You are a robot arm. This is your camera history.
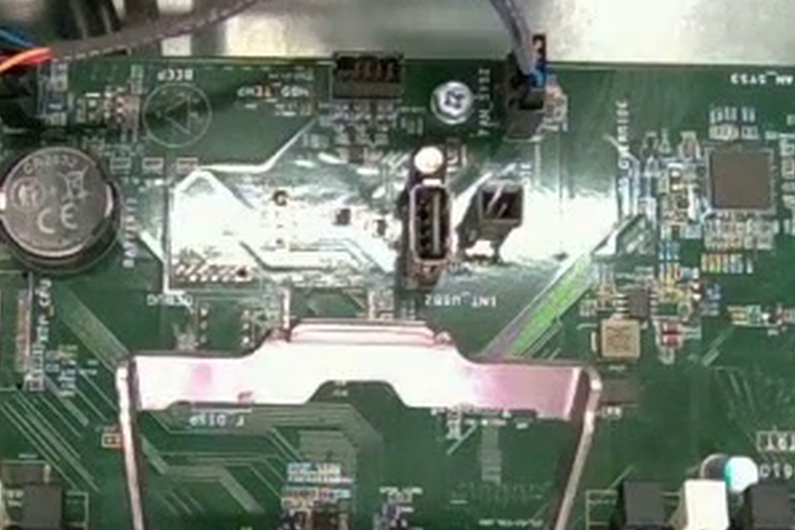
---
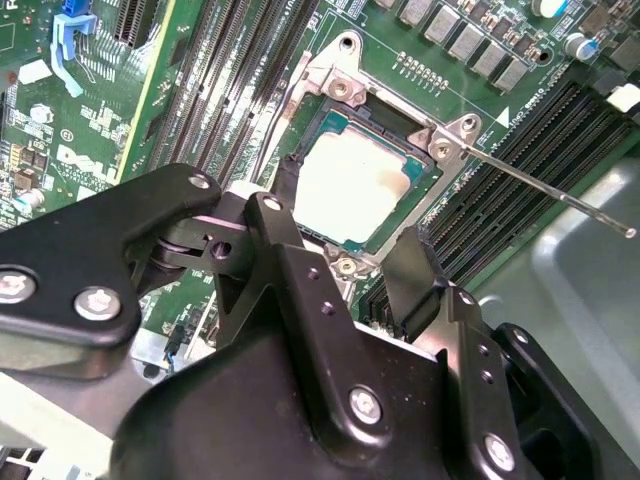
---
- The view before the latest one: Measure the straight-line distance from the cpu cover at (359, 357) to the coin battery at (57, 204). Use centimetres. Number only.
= 7.9
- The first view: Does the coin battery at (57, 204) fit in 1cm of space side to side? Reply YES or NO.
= NO
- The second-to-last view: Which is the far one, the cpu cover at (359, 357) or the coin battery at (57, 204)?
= coin battery
